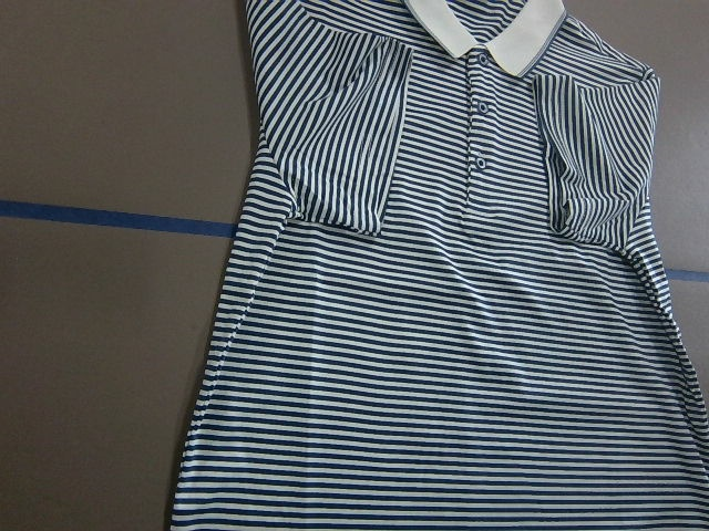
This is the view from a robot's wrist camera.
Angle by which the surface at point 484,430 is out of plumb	89°
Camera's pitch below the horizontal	66°
